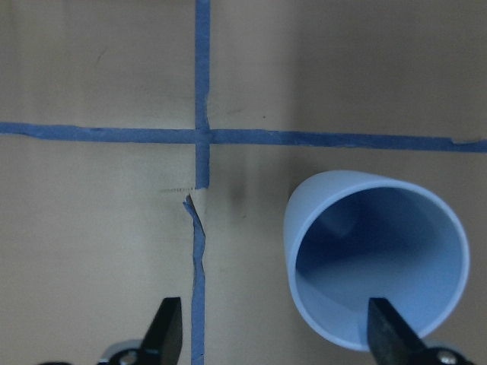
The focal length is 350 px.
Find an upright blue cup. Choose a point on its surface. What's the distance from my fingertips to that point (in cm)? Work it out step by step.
Where the fingertips would meet: pixel (272, 310), depth: about 16.0 cm
Upright blue cup: pixel (377, 252), depth: about 22.7 cm
Forward = object depth - fingertip depth = 22.7 - 16.0 = 6.7 cm
Right of the fingertips: about 7.2 cm
Down from the fingertips: about -1.4 cm
Distance = sqrt(forward^2 + right^2 + down^2) = sqrt(6.7^2 + 7.2^2 + (-1.4)^2) = 9.9 cm
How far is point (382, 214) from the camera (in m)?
0.23
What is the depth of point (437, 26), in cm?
23.8
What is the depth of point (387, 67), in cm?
24.2
